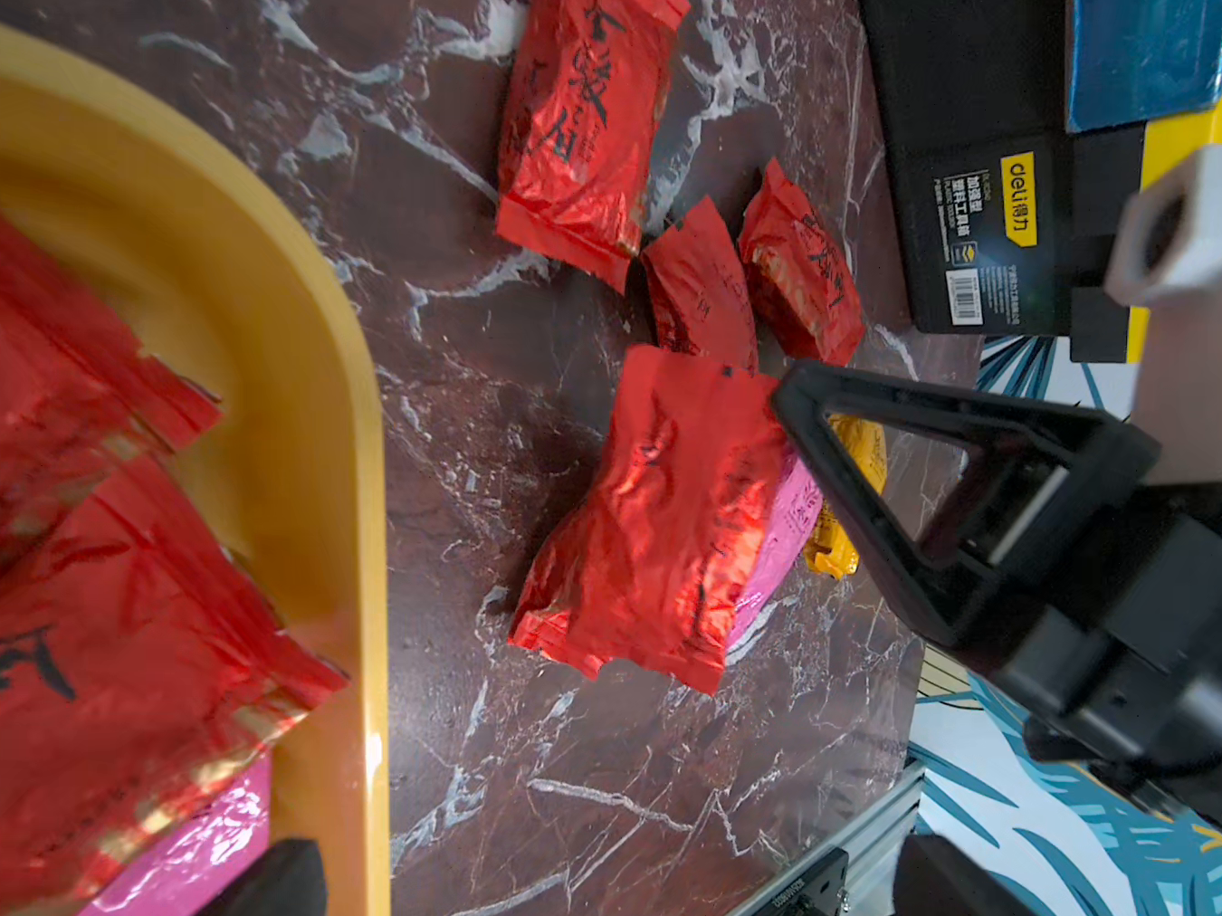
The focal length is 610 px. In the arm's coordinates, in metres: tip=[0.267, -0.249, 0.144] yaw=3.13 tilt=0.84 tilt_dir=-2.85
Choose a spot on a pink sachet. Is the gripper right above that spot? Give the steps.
Pink sachet: at (787, 529)
Going straight down, the gripper lands at: (293, 626)
Offset right in the picture ≈ 0.215 m
Offset up in the picture ≈ -0.007 m, after correcting for the viewing angle (in raw pixels, the point is above the landing spot)
Picture right, in the arm's axes = (cos(yaw), sin(yaw)) = (cos(3.13), sin(3.13)) = (-1.000, 0.012)
Picture up, in the arm's axes = (-sin(yaw), cos(yaw)) = (-0.012, -1.000)
Move = offset right × picture right + offset up × picture up = 0.215 × (-1.000, 0.012) + (-0.007) × (-0.012, -1.000) = (-0.215, 0.010) m
Goal = tip + move = (0.267, -0.249) + (-0.215, 0.010) = (0.052, -0.239) m
Length of the move = √((-0.215)² + 0.010²) = 0.215 m
Lined up (within 0.02 m)? 0.215 ≥ 0.02, so no
